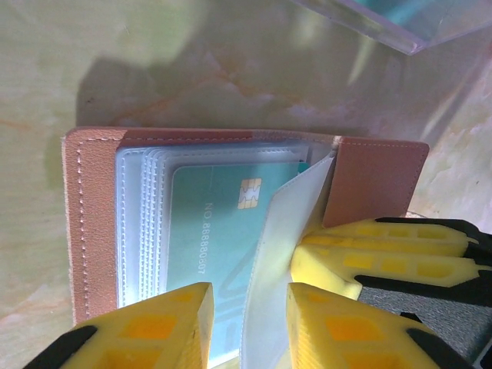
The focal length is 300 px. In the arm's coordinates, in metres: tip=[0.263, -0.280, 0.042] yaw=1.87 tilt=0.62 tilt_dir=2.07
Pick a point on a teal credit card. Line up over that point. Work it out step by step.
Teal credit card: at (219, 201)
Where the gripper would land: (224, 253)
Error right in the image: about -0.001 m
Error up in the image: about 0.020 m
Image right, in the arm's axes = (cos(yaw), sin(yaw)) = (cos(1.87), sin(1.87)) = (-0.295, 0.956)
Image up, in the arm's axes = (-sin(yaw), cos(yaw)) = (-0.956, -0.295)
Move = error right * image right + error up * image up = -0.001 * (-0.295, 0.956) + 0.020 * (-0.956, -0.295) = (-0.019, -0.007) m
Goal = tip + move = (0.263, -0.280) + (-0.019, -0.007) = (0.244, -0.287) m
Distance to move = sqrt((-0.019)^2 + (-0.007)^2) = 0.02025 m
Lined up already (within 0.02 m)? 0.02025 >= 0.02, so no
